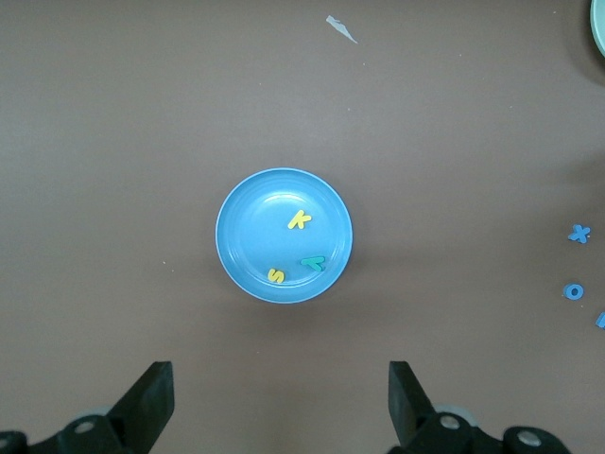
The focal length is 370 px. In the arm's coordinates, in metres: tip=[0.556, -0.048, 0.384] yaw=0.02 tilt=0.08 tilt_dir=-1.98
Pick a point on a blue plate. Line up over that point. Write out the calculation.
Blue plate: at (285, 231)
Spot straight below the gripper: (307, 230)
Error right in the picture: about -0.034 m
Error up in the picture: about 0.000 m
Picture right, in the arm's axes = (cos(yaw), sin(yaw)) = (cos(0.02), sin(0.02)) = (1.000, 0.020)
Picture up, in the arm's axes = (-sin(yaw), cos(yaw)) = (-0.020, 1.000)
Move = error right * picture right + error up * picture up = -0.034 * (1.000, 0.020) + 0.000 * (-0.020, 1.000) = (-0.034, -0.001) m
Goal = tip + move = (0.556, -0.048) + (-0.034, -0.001) = (0.522, -0.049) m
Length of the move = sqrt((-0.034)^2 + (-0.001)^2) = 0.034 m
Lined up before the move (within 0.02 m)? 0.034 >= 0.02, so no
